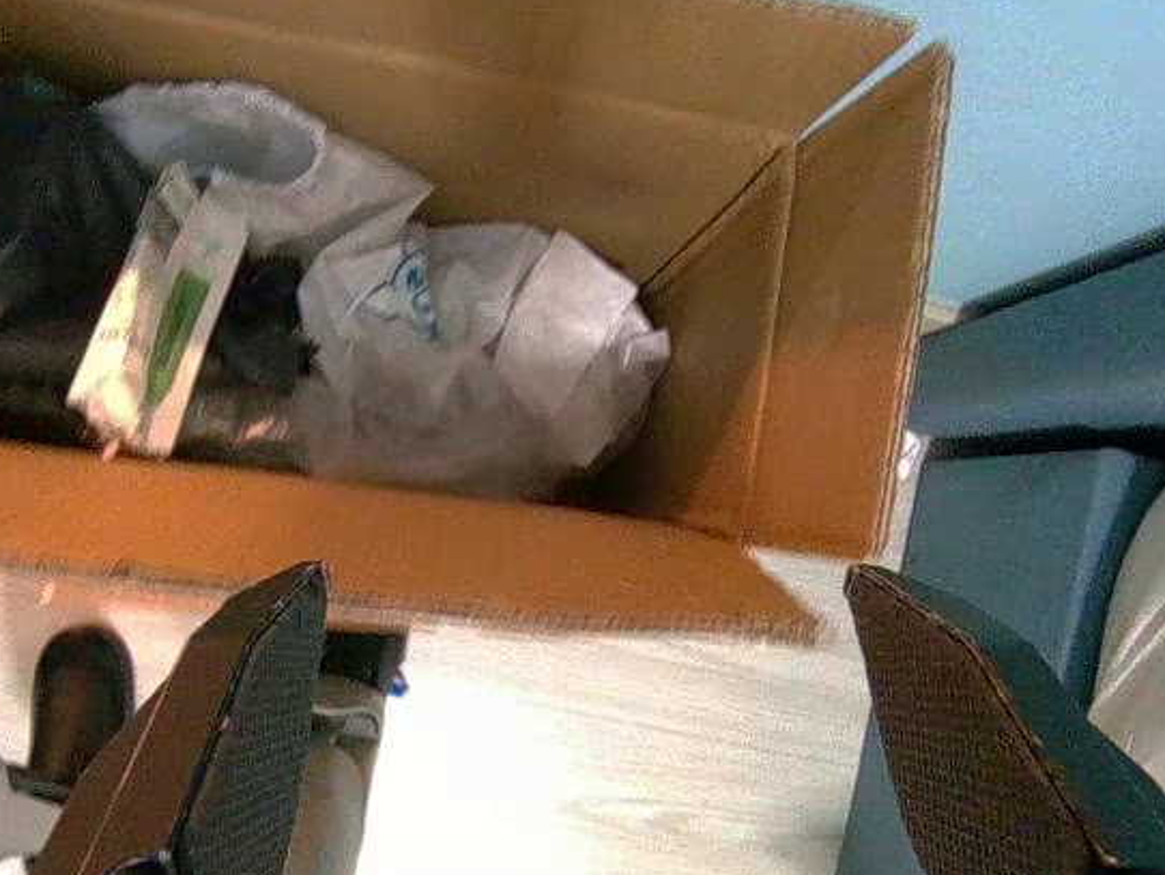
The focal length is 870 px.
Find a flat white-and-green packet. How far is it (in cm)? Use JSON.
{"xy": [155, 306], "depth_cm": 37.8}
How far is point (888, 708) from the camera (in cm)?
10.0
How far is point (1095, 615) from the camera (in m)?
0.551
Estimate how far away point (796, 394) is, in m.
0.335
